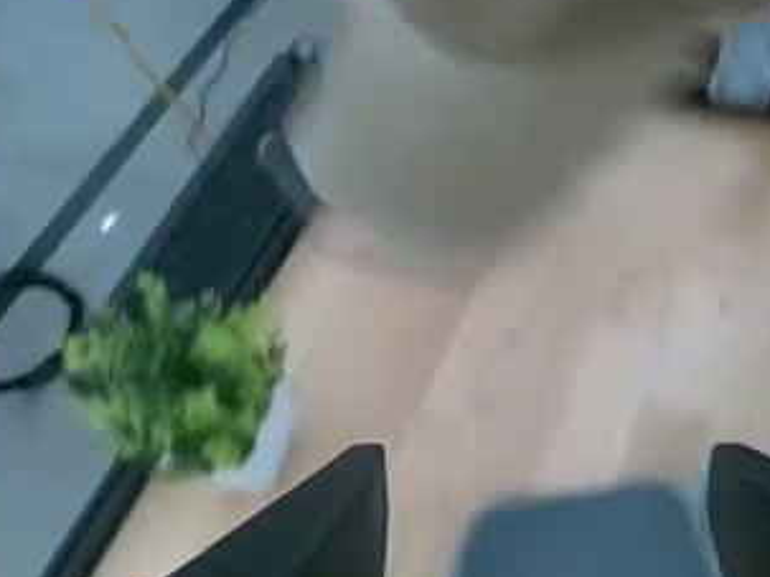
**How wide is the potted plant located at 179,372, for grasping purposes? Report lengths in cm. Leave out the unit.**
11.5

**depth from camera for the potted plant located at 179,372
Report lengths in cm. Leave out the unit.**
44.8

